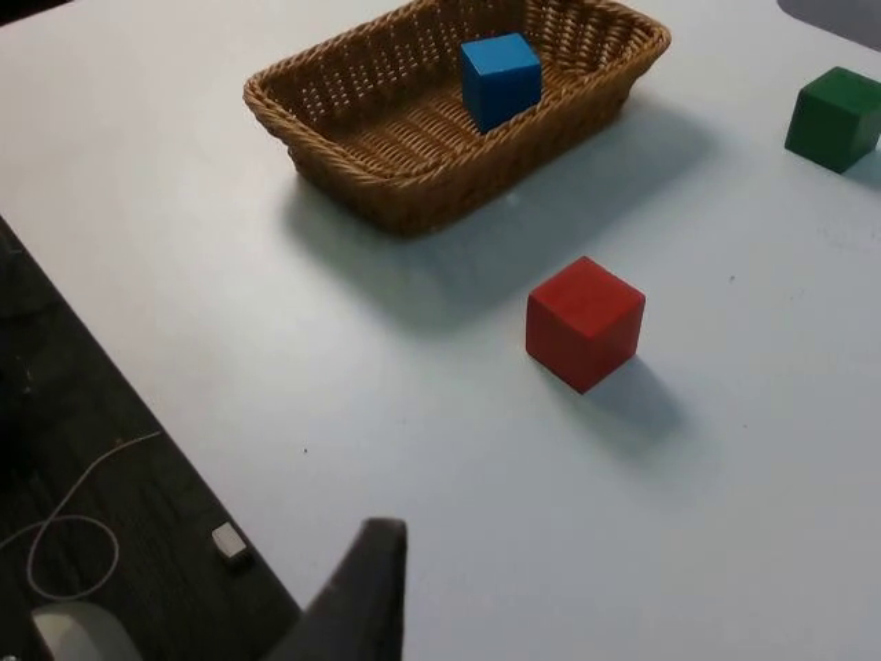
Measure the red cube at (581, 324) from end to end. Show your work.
Actual size ≈ 6.6 cm
Edge pixels: (548, 368), (617, 278)
Size in pixels = √((617 − 548)² + (368 − 278)²) = 113 px
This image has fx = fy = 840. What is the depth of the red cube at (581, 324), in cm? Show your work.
Distance from the camera = focal length × actual size / size in pixels = 840 × 6.6 / 113 = 49.1 cm
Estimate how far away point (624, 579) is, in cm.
41.5
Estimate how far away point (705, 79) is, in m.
0.72
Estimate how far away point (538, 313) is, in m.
0.48
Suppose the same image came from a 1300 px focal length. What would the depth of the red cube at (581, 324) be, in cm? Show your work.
Distance from the camera = focal length × actual size / size in pixels = 1300 × 6.6 / 113 = 75.9 cm
